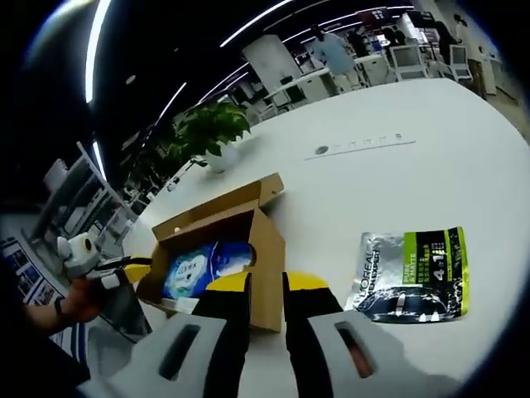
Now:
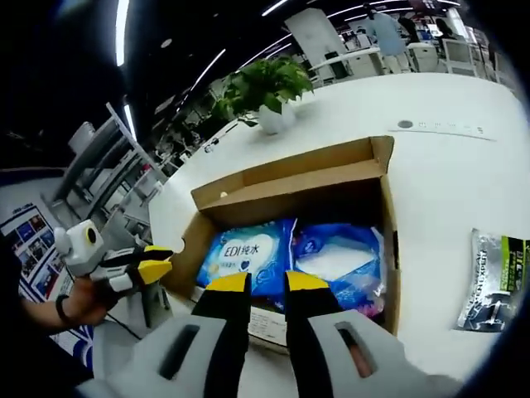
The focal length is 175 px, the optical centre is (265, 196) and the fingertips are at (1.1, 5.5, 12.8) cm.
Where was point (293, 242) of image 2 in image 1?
[216, 258]
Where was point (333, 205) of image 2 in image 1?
[236, 230]
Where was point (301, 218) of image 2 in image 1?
[222, 240]
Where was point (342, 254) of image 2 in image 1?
[242, 262]
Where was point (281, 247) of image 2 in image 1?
[208, 262]
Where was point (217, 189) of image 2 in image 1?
[171, 225]
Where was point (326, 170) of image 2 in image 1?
[239, 205]
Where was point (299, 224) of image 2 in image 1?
[220, 245]
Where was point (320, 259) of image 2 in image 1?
[231, 267]
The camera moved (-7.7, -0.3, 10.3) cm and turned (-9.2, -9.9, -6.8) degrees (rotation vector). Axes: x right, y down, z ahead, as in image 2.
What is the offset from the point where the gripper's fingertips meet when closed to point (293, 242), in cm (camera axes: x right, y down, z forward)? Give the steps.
Same point in image 1: (216, 258)
Lens distortion: too large to triangulate
Depth ~ 19.6 cm
Right of the camera ~ 3.2 cm
Down from the camera ~ 5.3 cm
Offset = (right, down, depth) - fingertips = (3.2, 5.3, 19.6) - (1.1, 5.5, 12.8) = (2.1, -0.2, 6.8) cm
Is that point where the fingertips would close? no
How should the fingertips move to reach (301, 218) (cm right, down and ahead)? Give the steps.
Same point in image 1: (222, 240)
Lens distortion: too large to triangulate
Depth ~ 21.0 cm
Right of the camera = (x - centre x) * depth / focal length = (301 - 265) * 21.0 / 175 = 4.3 cm
Down from the camera = (y - centre y) * depth / focal length = (218 - 196) * 21.0 / 175 = 2.6 cm
Offset = (right, down, depth) - fingertips = (4.3, 2.6, 21.0) - (1.1, 5.5, 12.8) = (3.2, -2.9, 8.2) cm
Is that point where the fingertips would close? no
